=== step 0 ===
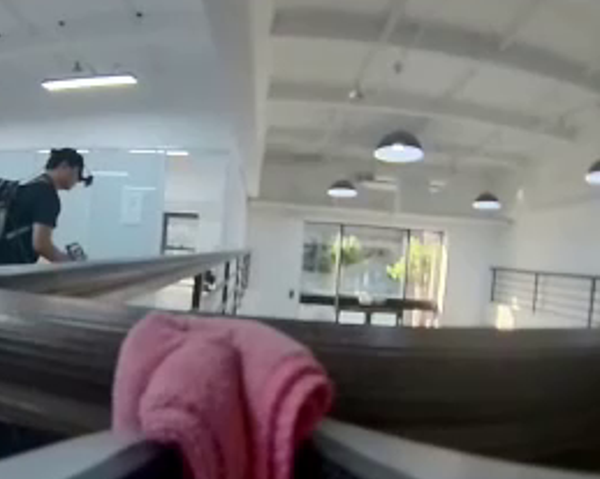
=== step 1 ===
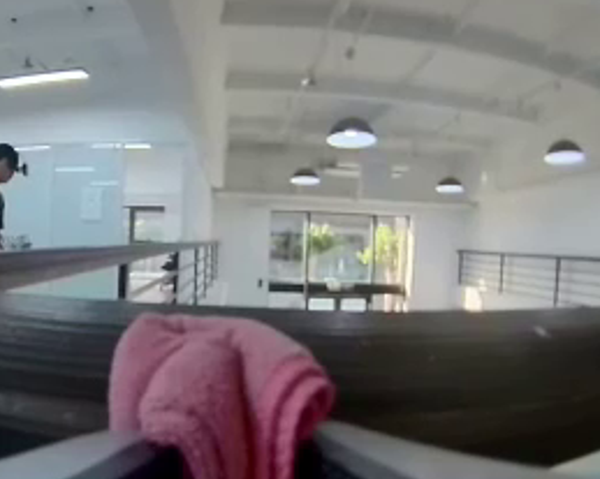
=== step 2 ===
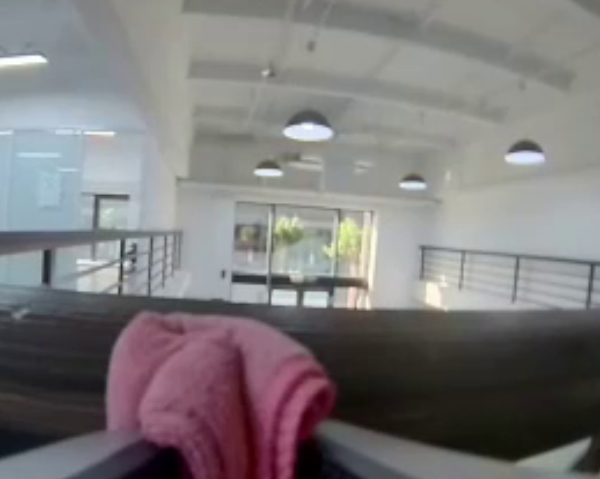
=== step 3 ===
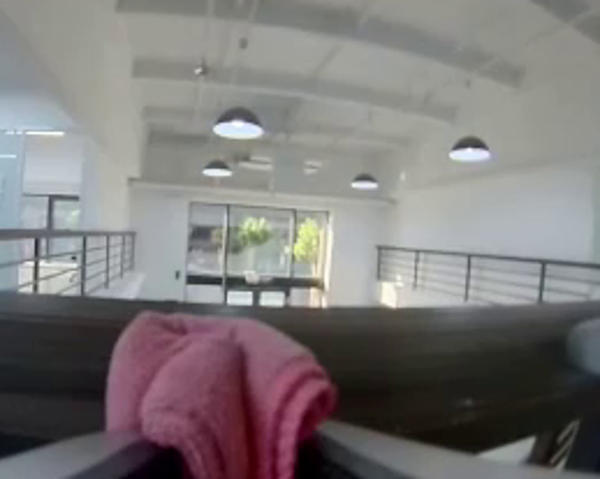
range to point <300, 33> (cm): 375
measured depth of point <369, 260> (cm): 780
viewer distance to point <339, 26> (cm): 380
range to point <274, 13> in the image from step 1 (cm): 354
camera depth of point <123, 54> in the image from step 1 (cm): 388
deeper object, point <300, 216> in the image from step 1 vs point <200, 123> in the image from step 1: point <300, 216> in the image from step 1
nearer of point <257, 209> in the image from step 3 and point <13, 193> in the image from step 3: point <13, 193> in the image from step 3
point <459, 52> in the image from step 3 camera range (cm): 432
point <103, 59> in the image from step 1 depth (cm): 390
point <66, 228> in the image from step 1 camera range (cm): 402
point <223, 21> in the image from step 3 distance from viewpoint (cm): 367
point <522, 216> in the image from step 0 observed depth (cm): 684
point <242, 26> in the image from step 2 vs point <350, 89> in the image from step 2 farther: point <350, 89> in the image from step 2
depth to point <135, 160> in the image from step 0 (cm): 438
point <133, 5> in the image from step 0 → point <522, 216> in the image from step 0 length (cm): 760
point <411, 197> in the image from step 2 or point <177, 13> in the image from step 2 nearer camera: point <177, 13> in the image from step 2
